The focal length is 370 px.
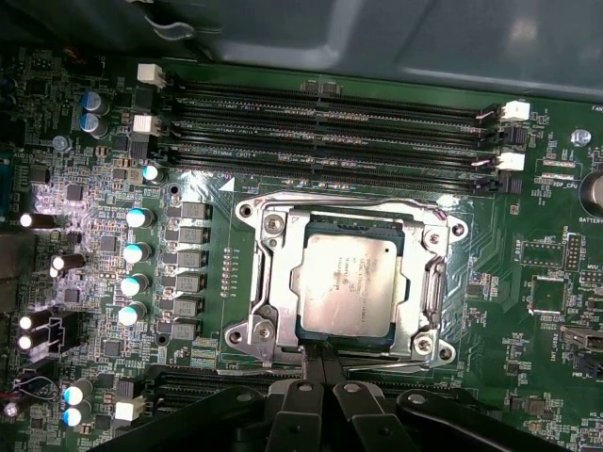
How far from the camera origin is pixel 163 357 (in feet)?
0.54

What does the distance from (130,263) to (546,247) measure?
0.19 metres

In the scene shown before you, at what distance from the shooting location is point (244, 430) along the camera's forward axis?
98 millimetres

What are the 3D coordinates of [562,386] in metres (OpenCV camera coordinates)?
(0.121, 0.070, 0.169)

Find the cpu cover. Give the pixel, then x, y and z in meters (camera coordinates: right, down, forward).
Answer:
(273, 282), at (-0.011, 0.021, 0.159)

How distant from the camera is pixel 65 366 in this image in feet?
0.54

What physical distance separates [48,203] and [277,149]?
0.338ft

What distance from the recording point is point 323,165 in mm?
162

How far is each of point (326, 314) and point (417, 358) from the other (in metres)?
0.04

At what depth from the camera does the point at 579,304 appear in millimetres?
169

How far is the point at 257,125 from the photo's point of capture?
16.2 centimetres

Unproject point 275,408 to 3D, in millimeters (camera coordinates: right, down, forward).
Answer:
(-7, 49, 105)

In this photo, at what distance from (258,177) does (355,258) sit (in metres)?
0.06

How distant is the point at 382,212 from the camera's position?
16.3 centimetres

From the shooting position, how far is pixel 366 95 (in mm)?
163
